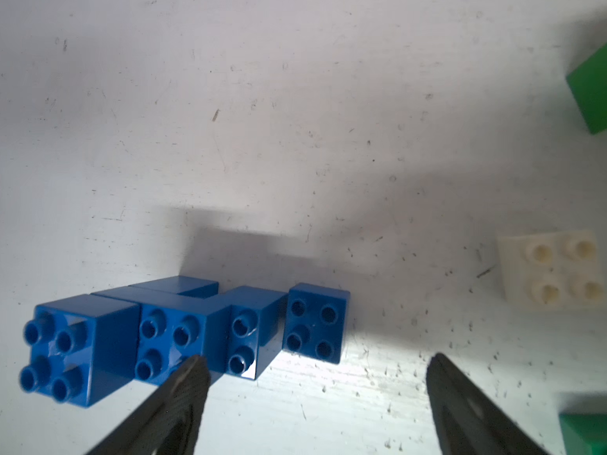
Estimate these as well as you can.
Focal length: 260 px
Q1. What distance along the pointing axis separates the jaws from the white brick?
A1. 1.3 inches

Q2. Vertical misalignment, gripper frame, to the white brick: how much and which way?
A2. 0.7 inches up

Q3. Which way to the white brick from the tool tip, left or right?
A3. right

